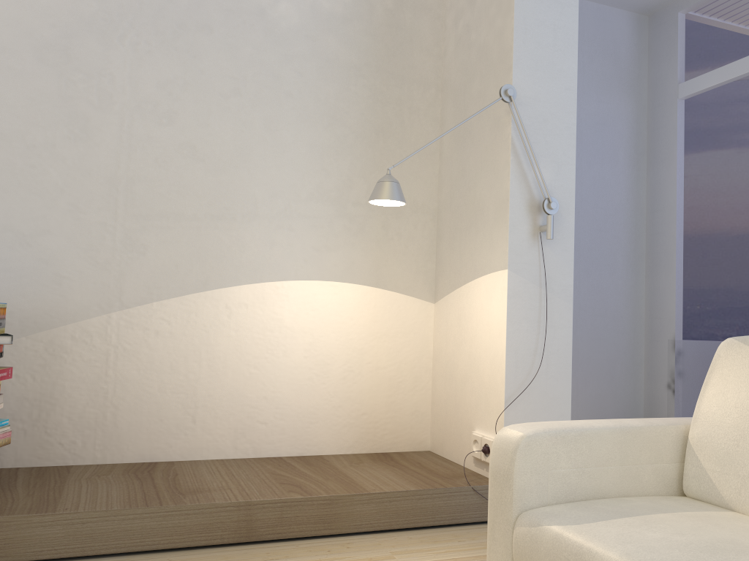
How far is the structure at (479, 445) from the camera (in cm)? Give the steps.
Opposite edges: (483, 433), (478, 460)
Real size ≈ 12.1 cm
Size in pixels = √((483 − 478)² + (460 − 433)²) = 27 px
Focal length ≈ 650 px
Distance = focal length × real size / size in pixels = 650 × 12.1 / 27 = 291.3 cm
